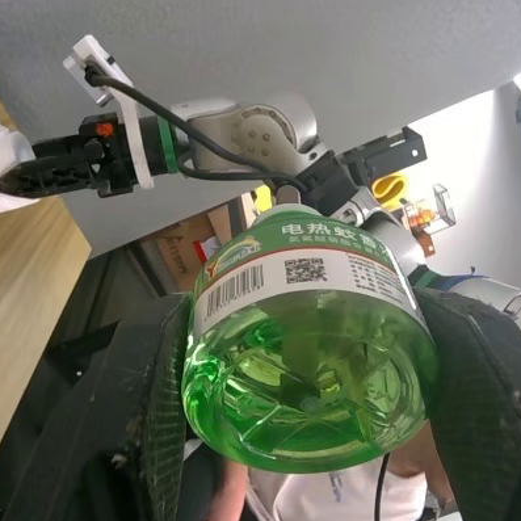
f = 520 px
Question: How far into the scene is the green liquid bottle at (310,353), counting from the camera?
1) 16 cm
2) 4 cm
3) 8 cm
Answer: 3

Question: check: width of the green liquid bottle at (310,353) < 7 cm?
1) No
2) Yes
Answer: 2

